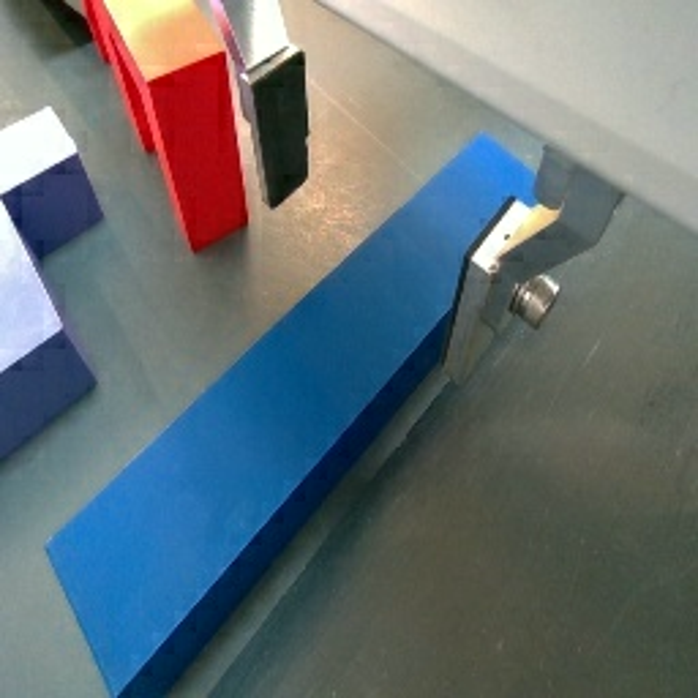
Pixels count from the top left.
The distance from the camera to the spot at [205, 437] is 13 cm.
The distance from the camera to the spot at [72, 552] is 11 cm.
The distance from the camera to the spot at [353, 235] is 21 cm.
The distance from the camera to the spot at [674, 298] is 13 cm.
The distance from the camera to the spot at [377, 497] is 14 cm.
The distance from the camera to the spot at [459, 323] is 12 cm.
